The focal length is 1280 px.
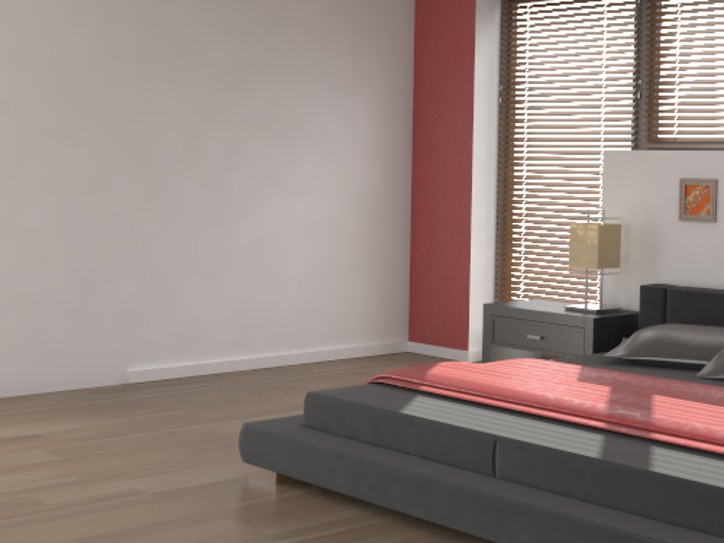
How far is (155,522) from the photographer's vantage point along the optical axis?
3990 mm

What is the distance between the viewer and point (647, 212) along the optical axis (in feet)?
20.3

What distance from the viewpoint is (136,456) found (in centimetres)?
485

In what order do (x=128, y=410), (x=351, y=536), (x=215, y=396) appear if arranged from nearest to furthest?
(x=351, y=536) < (x=128, y=410) < (x=215, y=396)

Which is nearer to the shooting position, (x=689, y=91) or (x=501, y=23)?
(x=689, y=91)

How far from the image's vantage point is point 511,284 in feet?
23.7

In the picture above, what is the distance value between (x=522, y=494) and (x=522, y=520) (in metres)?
0.10

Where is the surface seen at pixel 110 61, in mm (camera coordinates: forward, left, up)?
(6214, 1220, 1020)

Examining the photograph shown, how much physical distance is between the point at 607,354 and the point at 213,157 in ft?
7.96

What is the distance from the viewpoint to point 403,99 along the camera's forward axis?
7483 mm

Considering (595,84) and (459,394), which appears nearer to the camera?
(459,394)

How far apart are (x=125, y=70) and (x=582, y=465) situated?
3.55 meters

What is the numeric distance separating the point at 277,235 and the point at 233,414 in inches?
60.3

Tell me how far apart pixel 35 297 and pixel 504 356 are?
2.31 meters

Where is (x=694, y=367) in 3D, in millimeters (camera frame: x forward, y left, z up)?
(5133, -1328, -381)

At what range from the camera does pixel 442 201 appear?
738 centimetres

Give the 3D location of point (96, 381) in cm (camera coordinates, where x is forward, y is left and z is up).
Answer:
(630, 129, -53)

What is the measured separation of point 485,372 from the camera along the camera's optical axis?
15.4 feet

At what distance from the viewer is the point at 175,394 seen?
6.14m

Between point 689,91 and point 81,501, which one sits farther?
point 689,91

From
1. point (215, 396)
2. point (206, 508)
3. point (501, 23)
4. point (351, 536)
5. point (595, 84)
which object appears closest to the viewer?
point (351, 536)

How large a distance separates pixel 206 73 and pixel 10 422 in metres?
2.11

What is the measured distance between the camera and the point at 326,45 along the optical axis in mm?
7078
